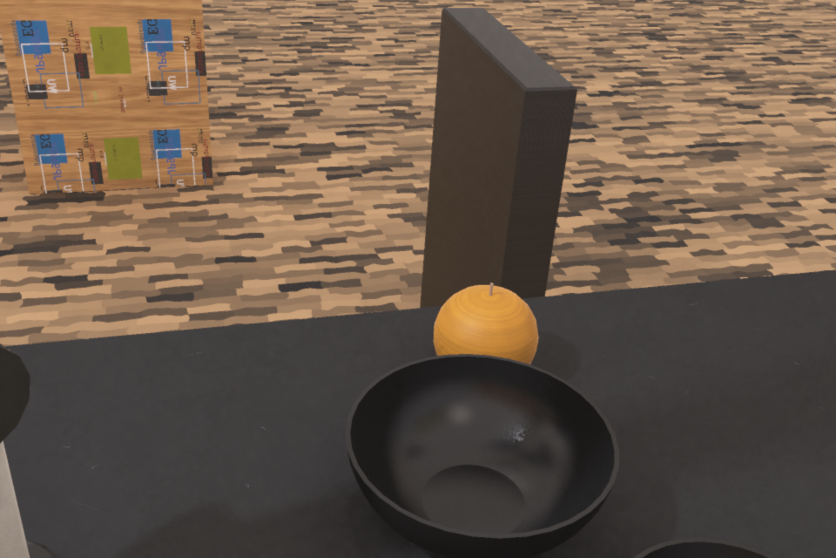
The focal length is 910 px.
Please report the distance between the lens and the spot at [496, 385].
Approximately 26.1 inches
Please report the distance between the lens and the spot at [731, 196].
Approximately 109.9 inches
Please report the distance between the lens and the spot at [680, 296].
Approximately 34.2 inches
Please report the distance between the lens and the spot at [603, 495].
Approximately 21.4 inches
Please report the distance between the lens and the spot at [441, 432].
Approximately 25.8 inches
